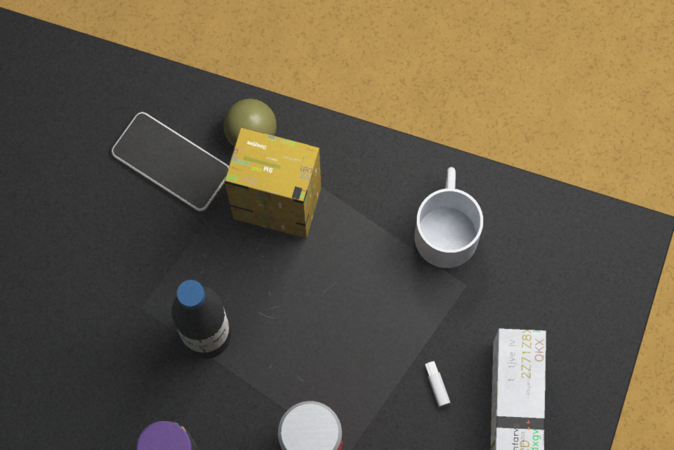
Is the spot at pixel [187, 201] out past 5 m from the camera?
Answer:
no
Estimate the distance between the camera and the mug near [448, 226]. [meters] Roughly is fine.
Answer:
Its depth is about 2.2 m.
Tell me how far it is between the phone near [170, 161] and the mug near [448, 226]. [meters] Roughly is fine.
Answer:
approx 0.4 m
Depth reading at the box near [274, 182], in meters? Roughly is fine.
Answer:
It's roughly 2.0 m from the lens.
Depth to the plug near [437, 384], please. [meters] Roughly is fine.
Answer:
That's 2.1 m.
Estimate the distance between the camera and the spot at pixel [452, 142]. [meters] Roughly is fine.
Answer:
It's roughly 3.2 m from the lens.
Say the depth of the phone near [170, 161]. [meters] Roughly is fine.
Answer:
It's roughly 2.2 m from the lens.
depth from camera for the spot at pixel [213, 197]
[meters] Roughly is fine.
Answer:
Close to 2.2 m.
